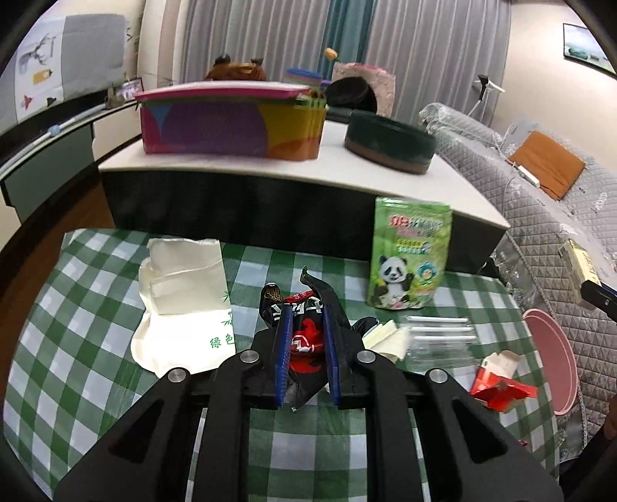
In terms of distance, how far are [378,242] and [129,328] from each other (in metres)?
0.270

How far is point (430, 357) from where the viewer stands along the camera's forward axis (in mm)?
205

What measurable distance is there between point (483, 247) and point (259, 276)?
12.21 inches

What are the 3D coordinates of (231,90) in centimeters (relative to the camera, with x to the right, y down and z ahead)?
(-7.4, -15.5, 18.2)

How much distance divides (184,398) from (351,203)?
9.02 inches

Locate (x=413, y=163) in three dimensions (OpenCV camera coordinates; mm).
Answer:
(146, -123, 292)

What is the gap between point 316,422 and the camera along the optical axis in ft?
0.497

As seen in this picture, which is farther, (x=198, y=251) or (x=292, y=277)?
(x=292, y=277)

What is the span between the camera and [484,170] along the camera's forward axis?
83.8 centimetres

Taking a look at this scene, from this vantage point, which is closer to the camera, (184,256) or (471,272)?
(184,256)

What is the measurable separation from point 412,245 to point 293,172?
14.7cm

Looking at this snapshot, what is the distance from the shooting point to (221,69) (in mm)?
278

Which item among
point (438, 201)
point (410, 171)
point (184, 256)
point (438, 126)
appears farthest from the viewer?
point (438, 126)

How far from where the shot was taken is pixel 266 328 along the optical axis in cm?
21.1

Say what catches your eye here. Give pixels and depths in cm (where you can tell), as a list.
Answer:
- white paper bag [185, 294]: 19.2 cm
- green checked tablecloth [96, 328]
- crumpled black-and-red snack wrapper [305, 344]: 10.9 cm
- upright green panda pouch [409, 263]: 24.0 cm
- white counter [270, 170]: 23.2 cm
- clear plastic sleeve [440, 336]

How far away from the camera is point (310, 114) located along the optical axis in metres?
0.224

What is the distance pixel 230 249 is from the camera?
27.5cm

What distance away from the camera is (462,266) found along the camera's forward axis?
0.993 feet
